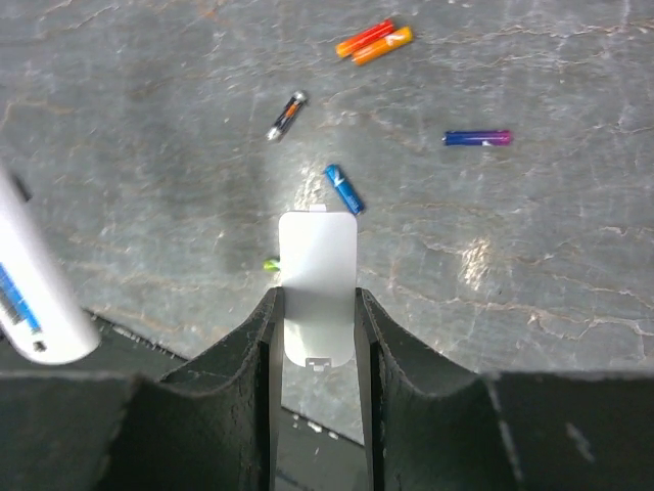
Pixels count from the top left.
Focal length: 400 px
The scene depth at the spot at pixel 92,60 is 14.3 in.
The scene depth at the small white rectangular cover at 317,272 is 5.7 in.
The scene depth at the spot at pixel 382,246 is 12.1 in.
The scene depth at the spot at pixel 416,102 is 11.4 in.
The scene depth at the tiny coloured batteries at 342,188 is 11.9 in.
